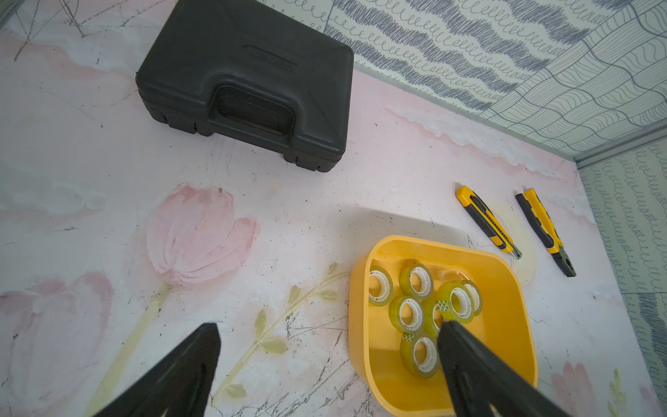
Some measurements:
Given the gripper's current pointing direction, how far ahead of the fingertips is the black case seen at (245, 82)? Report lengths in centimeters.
23.7 centimeters
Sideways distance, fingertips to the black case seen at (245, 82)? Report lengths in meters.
left 0.096 meters
